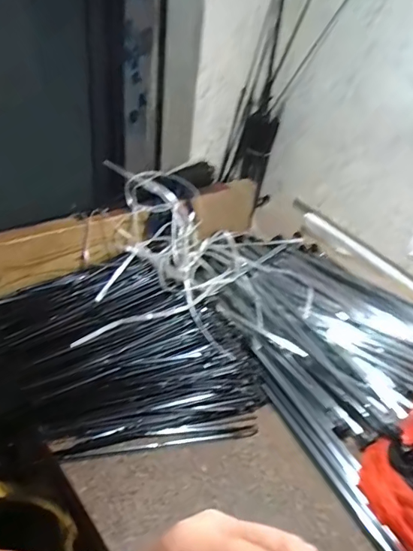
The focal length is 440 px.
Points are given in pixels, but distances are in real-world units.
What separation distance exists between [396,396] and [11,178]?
113.3cm

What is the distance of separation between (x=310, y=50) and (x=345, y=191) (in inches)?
9.83

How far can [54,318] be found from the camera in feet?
2.073

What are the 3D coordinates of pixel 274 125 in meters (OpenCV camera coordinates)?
(0.131, -0.294, 0.912)

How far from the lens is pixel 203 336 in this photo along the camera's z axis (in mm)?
618

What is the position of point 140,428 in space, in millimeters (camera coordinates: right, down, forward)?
(-86, 198, 544)

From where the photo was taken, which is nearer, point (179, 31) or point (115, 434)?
point (115, 434)

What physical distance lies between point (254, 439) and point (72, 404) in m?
0.239

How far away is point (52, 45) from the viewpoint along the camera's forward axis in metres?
0.877

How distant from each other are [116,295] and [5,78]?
0.597 metres

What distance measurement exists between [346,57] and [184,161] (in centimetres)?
32.2

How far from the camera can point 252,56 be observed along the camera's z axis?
84.7cm

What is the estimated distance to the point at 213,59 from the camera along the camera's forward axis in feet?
2.617

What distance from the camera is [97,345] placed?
0.589 meters

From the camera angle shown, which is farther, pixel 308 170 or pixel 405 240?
pixel 308 170

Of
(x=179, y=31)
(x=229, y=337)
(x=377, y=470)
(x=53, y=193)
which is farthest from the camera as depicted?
(x=53, y=193)

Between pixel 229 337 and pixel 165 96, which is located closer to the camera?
pixel 229 337

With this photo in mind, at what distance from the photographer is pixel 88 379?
551mm

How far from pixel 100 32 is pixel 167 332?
2.347 ft

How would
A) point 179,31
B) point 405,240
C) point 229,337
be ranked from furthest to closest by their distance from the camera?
point 405,240
point 179,31
point 229,337

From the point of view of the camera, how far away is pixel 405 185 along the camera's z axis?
78.0 centimetres

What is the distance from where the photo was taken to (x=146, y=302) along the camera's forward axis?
641 mm

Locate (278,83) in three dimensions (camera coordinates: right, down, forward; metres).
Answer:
(0.130, -0.353, 0.866)
